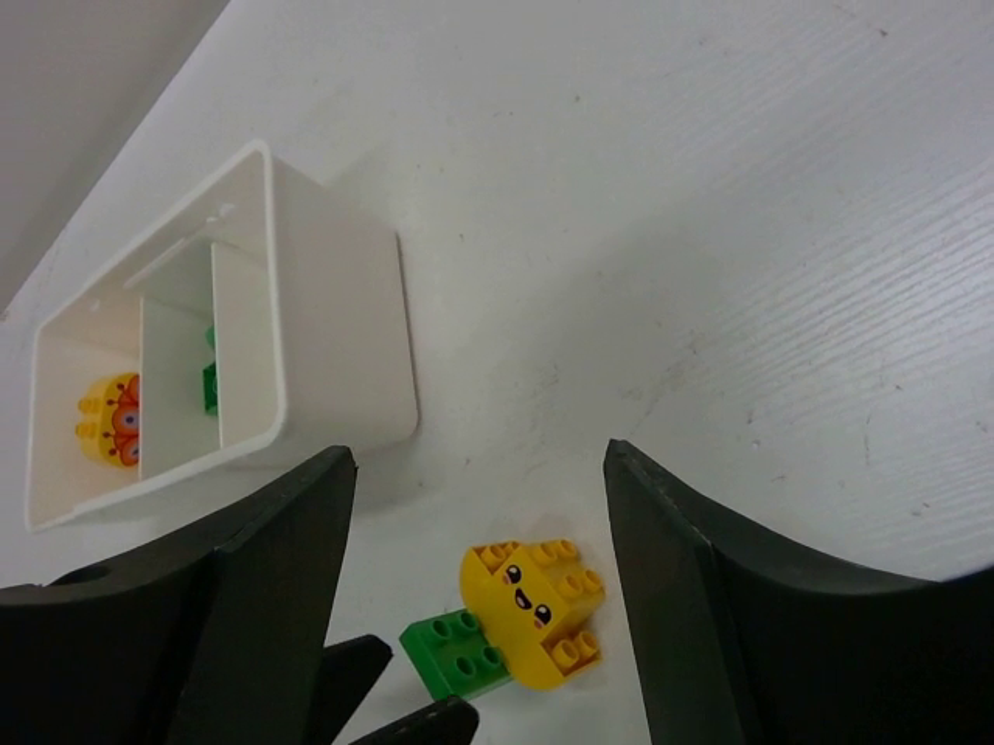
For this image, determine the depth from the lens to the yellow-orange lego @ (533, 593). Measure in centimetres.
23.3 cm, roughly.
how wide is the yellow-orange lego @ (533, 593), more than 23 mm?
Yes
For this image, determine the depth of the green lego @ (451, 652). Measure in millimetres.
Around 225 mm.
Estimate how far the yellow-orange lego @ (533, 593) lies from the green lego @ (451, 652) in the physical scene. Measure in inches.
Looks like 1.5 in.
